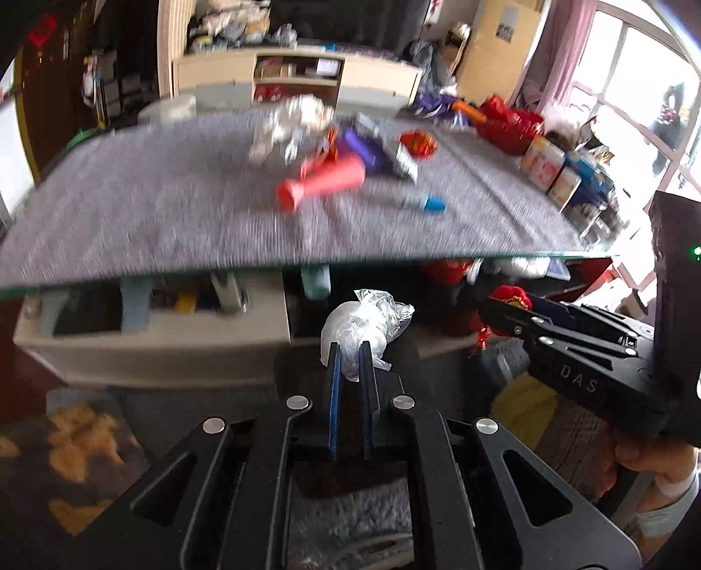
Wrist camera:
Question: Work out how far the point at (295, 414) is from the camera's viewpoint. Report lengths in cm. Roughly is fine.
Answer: 7 cm or so.

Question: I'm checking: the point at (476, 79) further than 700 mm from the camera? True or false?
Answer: True.

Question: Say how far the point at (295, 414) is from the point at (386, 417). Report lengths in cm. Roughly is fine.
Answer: Roughly 3 cm in a straight line.

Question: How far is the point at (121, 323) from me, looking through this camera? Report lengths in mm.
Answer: 273 mm.

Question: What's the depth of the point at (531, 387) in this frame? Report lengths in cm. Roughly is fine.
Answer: About 37 cm from the camera.

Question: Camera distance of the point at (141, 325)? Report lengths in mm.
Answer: I'd estimate 284 mm.

